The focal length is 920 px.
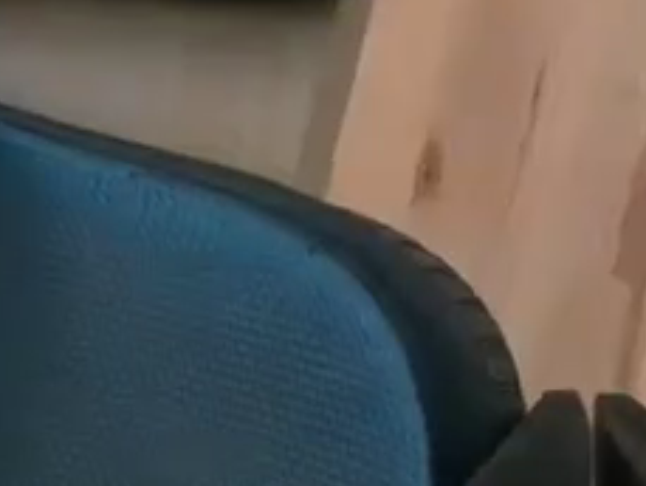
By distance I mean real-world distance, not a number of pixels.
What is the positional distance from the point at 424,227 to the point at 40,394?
16.8cm

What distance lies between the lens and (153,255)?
4.55 inches

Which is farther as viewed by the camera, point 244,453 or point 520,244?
point 520,244

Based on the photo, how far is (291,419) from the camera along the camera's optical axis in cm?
10.8

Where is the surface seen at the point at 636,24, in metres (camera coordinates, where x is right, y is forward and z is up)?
(0.091, 0.255, 0.064)

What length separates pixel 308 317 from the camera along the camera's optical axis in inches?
4.17

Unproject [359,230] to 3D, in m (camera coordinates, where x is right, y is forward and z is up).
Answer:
(0.005, 0.108, 0.001)

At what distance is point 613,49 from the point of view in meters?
0.257

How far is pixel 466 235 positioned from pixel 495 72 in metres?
0.050

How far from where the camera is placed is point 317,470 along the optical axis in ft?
0.348

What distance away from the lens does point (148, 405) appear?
117 millimetres

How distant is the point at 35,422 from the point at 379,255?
0.051 m

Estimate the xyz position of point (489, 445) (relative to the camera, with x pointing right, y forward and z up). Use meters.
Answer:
(0.019, 0.101, -0.023)

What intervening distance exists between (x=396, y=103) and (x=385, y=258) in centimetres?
18.3

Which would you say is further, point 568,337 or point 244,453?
point 568,337

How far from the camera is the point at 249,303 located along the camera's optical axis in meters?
0.110

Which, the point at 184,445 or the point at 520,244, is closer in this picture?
the point at 184,445

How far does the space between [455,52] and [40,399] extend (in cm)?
18.7

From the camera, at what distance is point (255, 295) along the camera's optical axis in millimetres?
109

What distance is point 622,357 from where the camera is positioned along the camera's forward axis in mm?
251

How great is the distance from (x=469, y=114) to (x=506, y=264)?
46mm
